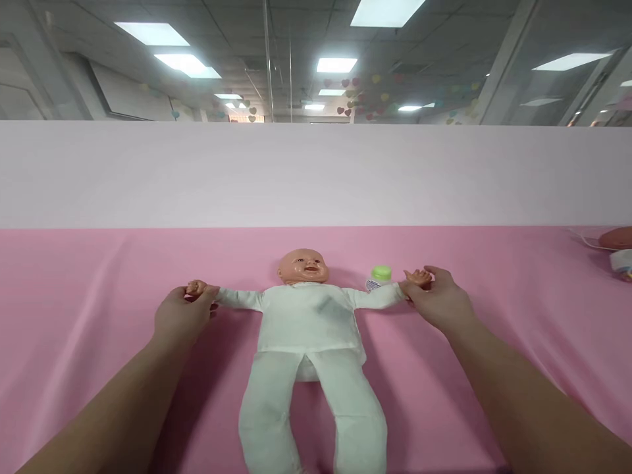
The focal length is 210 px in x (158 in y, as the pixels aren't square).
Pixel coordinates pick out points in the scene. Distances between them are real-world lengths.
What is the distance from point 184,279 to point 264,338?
34.2cm

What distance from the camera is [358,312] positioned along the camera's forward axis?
0.452 meters

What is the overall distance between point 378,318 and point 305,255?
22.4 cm

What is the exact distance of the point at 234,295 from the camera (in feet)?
1.380

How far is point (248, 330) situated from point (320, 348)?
165 millimetres

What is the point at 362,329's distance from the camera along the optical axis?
0.412 m

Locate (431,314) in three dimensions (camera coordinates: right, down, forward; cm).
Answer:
(17.2, 15.6, 32.8)

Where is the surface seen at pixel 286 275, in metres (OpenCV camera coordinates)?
(-0.066, 0.111, 0.450)

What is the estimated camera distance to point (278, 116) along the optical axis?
7178 mm

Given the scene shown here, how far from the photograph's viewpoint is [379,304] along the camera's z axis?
0.422 metres

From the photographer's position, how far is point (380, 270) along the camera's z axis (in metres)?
0.465

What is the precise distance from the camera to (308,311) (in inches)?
14.43

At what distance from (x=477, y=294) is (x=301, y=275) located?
41.0 cm

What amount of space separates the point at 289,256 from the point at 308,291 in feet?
0.391

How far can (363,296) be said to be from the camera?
42.5 cm

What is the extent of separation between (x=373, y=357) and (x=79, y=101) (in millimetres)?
2891

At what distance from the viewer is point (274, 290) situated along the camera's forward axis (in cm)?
44.0

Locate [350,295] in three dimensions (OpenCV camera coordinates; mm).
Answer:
(68, 161, 434)
